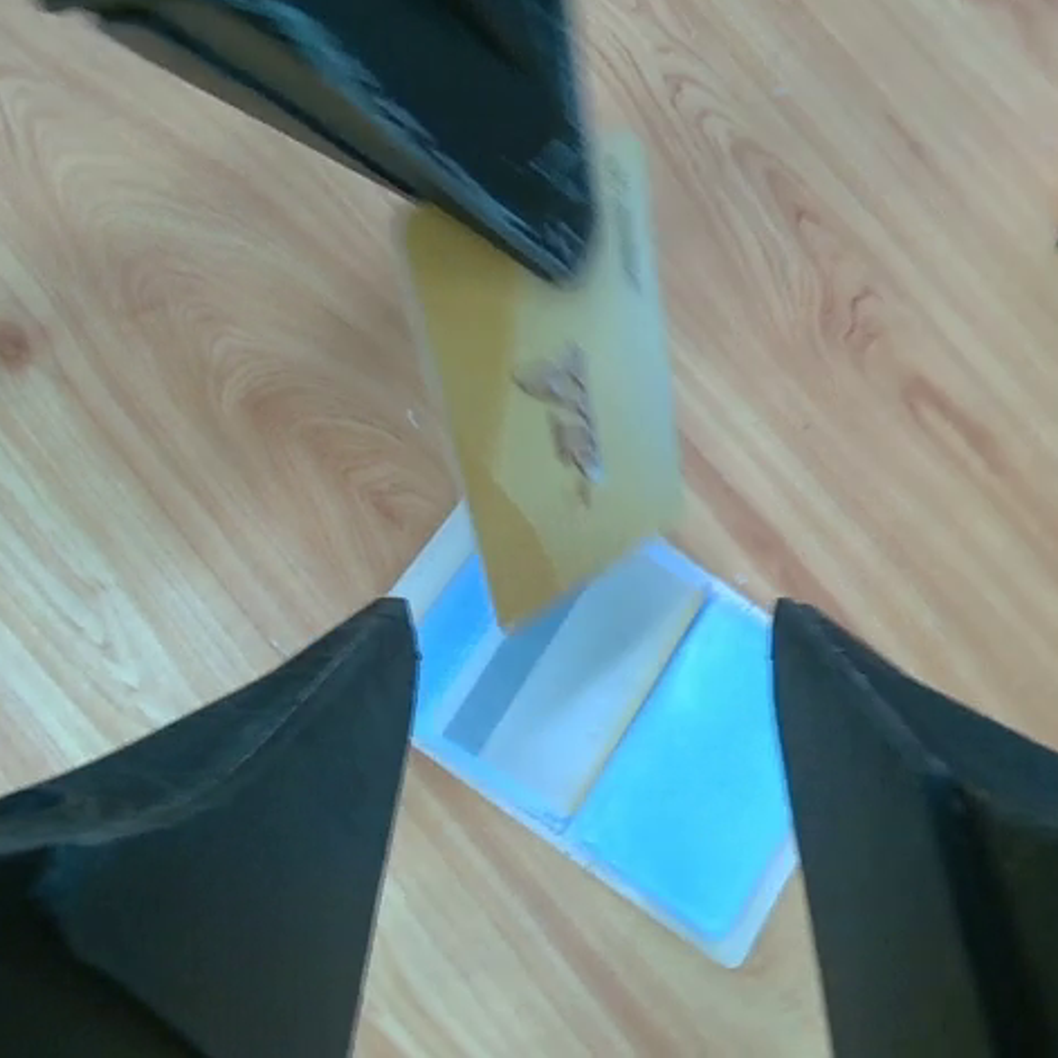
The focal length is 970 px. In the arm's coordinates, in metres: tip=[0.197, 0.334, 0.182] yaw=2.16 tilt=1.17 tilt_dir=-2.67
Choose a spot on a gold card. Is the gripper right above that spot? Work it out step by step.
Gold card: at (546, 351)
Spot straight below the gripper: (451, 708)
Offset right in the picture: about 0.000 m
Offset up in the picture: about 0.053 m
Picture right, in the arm's axes = (cos(yaw), sin(yaw)) = (cos(2.16), sin(2.16)) = (-0.556, 0.831)
Picture up, in the arm's axes = (-sin(yaw), cos(yaw)) = (-0.831, -0.556)
Move = offset right * picture right + offset up * picture up = 0.000 * (-0.556, 0.831) + 0.053 * (-0.831, -0.556) = (-0.044, -0.029) m
New position = tip + move = (0.197, 0.334) + (-0.044, -0.029) = (0.153, 0.305) m
Distance to move = sqrt((-0.044)^2 + (-0.029)^2) = 0.053 m
Lined up (within 0.02 m)? 0.053 >= 0.02, so no
